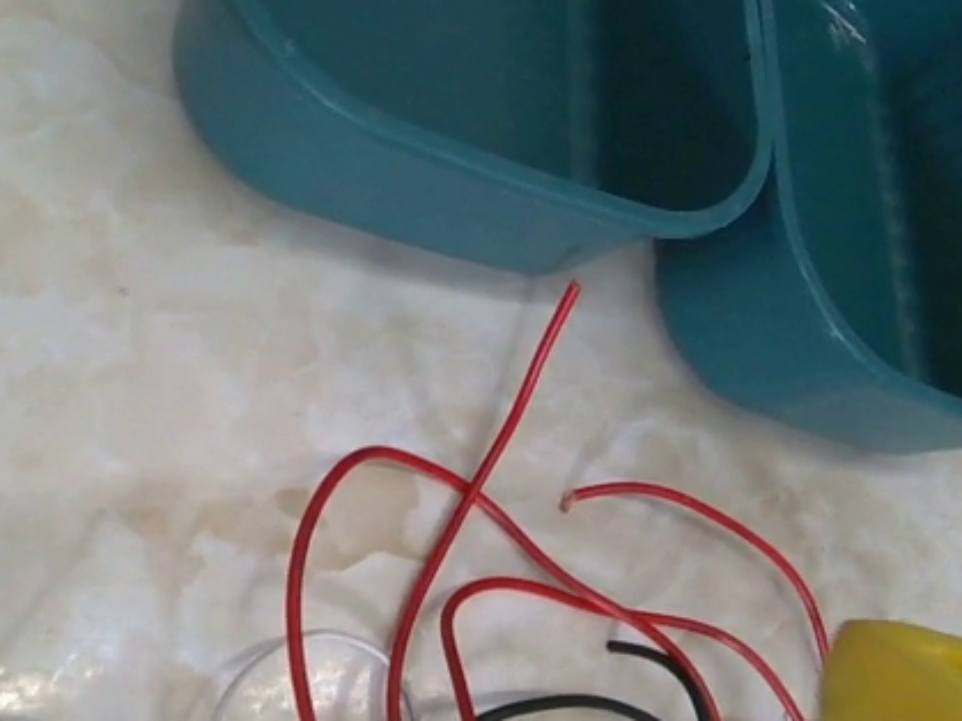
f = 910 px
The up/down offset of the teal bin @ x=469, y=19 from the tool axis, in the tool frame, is 0.034 meters up.
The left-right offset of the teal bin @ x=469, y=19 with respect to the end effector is 0.022 meters to the right.
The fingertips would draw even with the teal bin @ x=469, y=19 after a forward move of 0.244 meters.
